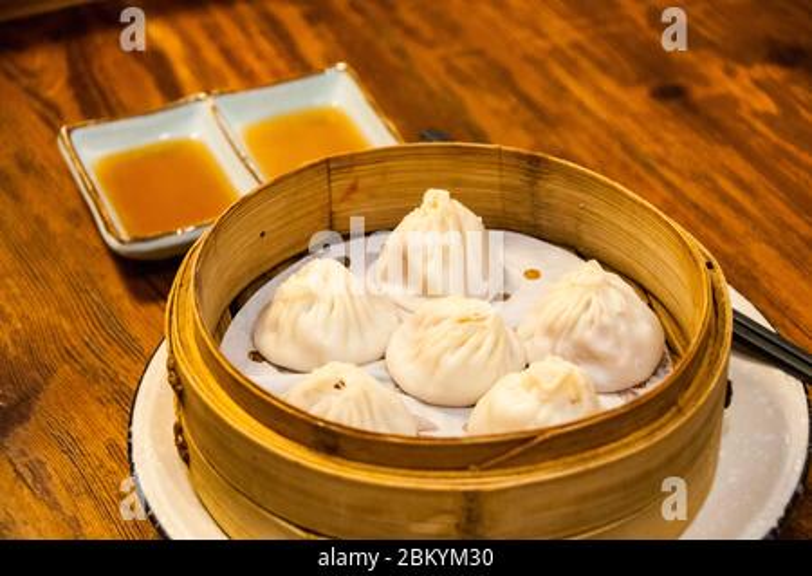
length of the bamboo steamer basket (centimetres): 19
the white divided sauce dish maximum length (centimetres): 15
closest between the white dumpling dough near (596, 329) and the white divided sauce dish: white dumpling dough
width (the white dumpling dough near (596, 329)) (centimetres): 5
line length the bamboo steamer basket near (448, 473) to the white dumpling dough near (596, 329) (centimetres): 10
